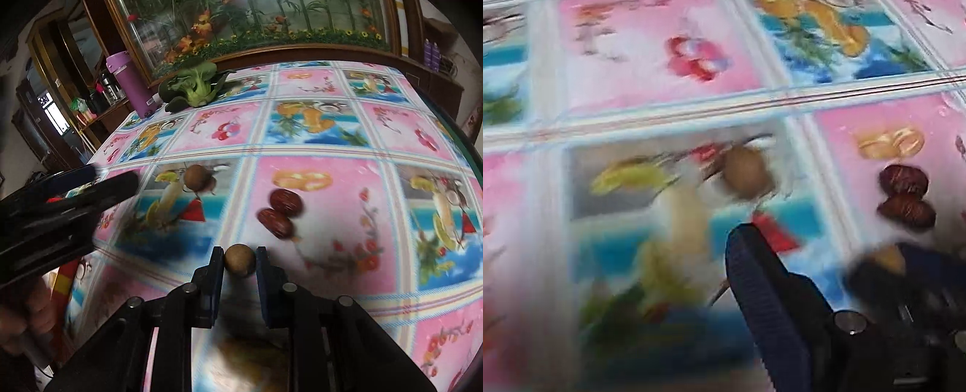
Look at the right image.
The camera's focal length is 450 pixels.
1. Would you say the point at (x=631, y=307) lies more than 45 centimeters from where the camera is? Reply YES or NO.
NO
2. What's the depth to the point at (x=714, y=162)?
22.8 centimeters
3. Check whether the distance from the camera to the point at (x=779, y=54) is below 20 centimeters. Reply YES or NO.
NO
